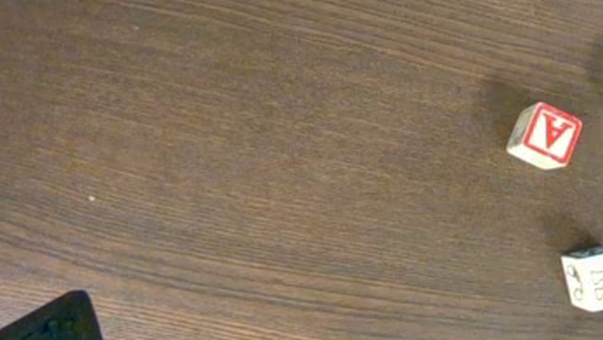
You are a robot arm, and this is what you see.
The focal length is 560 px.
**the red-faced cube at (544,134) less than 50 centimetres from the end effector fingertips
(yes/no)**
Yes.

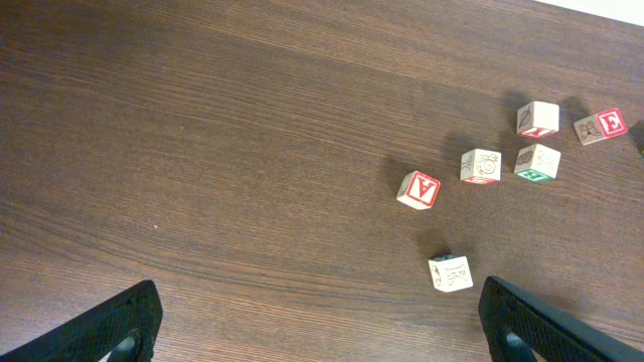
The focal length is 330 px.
**the red-faced cube at (419,187) less than 12 centimetres from the end effector fingertips
(yes/no)**
No.

